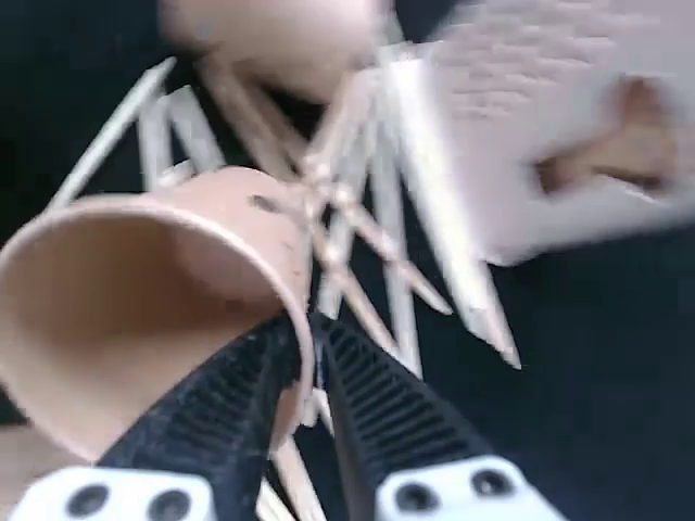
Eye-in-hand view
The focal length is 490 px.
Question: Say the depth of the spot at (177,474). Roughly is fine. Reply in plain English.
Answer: It's roughly 3 inches from the lens.

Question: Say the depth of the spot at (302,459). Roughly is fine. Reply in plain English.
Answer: It's roughly 10 inches from the lens.

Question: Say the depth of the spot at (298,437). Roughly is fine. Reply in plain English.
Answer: It's roughly 10 inches from the lens.

